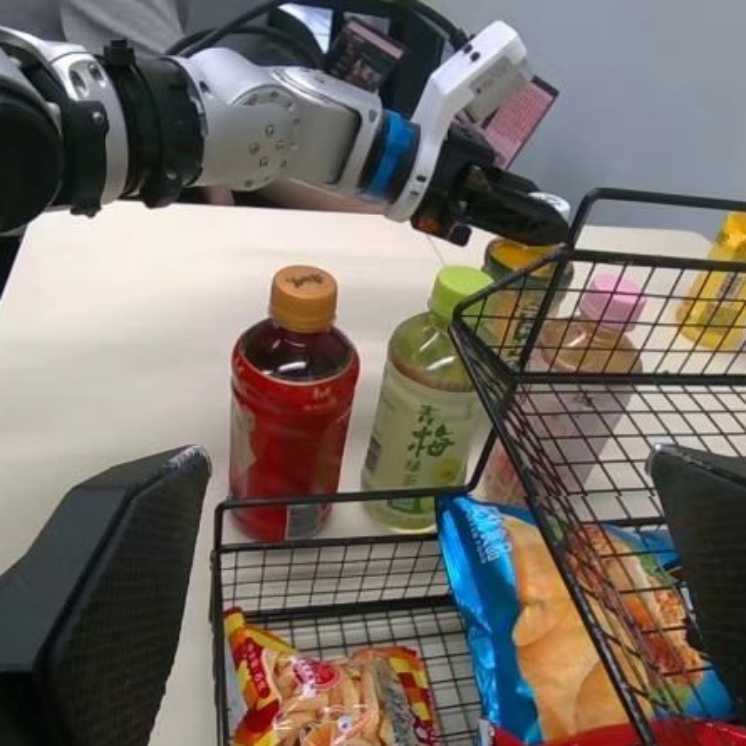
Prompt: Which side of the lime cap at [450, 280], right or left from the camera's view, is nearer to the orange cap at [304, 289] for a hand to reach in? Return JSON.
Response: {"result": "left"}

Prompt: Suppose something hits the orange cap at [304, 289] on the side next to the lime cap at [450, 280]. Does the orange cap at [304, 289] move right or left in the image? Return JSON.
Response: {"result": "left"}

